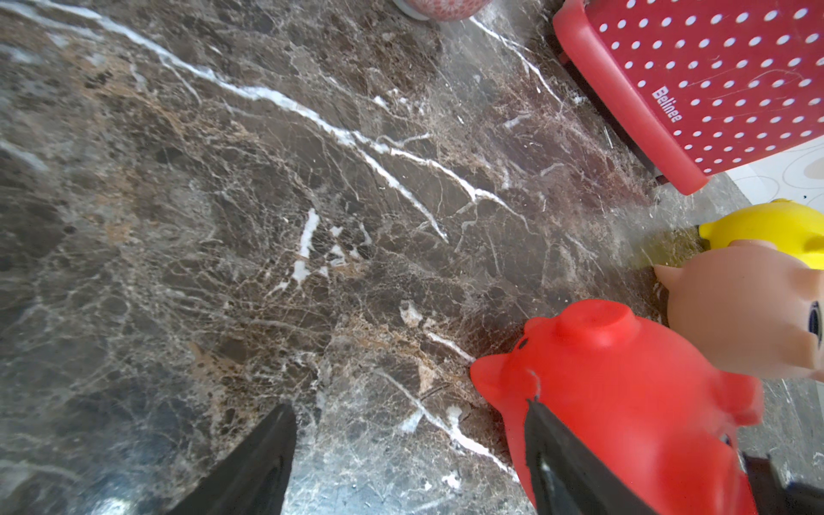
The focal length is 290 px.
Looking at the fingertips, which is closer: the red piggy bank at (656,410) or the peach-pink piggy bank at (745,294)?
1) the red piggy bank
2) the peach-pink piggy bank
1
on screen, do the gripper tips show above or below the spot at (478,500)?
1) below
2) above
2
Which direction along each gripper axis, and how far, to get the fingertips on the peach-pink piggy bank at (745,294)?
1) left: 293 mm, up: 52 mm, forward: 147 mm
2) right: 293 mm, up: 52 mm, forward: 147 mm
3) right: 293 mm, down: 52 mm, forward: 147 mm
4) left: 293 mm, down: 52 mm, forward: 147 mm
3
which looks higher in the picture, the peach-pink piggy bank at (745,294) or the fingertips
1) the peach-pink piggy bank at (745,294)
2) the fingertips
1
